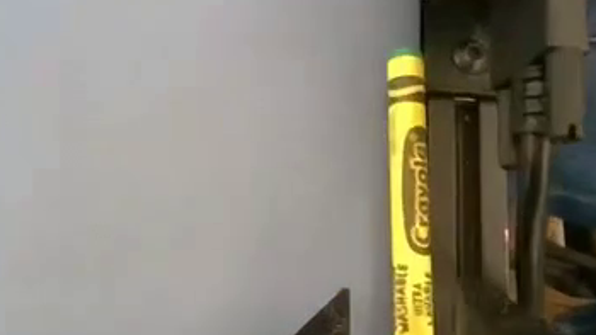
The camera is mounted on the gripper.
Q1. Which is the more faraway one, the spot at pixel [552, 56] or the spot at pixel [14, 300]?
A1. The spot at pixel [14, 300].

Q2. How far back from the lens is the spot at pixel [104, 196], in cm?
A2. Roughly 12.6 centimetres.

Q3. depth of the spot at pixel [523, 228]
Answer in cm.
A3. Roughly 11.1 centimetres.

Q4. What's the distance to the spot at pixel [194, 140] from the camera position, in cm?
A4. Roughly 13.1 centimetres.

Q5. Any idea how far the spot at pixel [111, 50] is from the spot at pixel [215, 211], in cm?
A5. Roughly 4.6 centimetres.

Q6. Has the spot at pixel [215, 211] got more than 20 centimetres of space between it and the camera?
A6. No.

